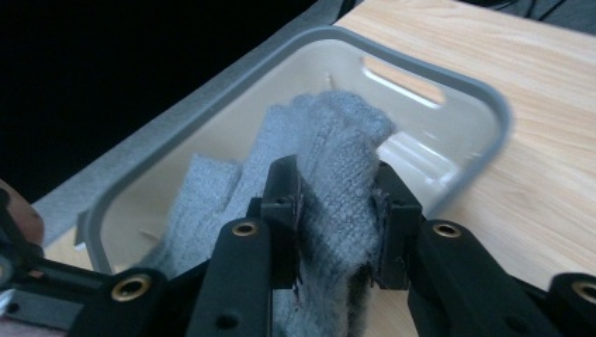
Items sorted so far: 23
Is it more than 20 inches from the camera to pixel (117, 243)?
nope
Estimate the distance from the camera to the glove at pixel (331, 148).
3.7 inches
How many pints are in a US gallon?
There are 8 US pints in a US gallon.
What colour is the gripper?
The gripper is black.
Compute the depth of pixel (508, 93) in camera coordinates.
11.2 inches
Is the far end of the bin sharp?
No, the far end of the bin looks somewhat blurry.
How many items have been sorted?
So far, 23 items have been sorted.
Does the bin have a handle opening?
Yes, it does.
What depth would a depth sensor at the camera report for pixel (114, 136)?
43.2 inches
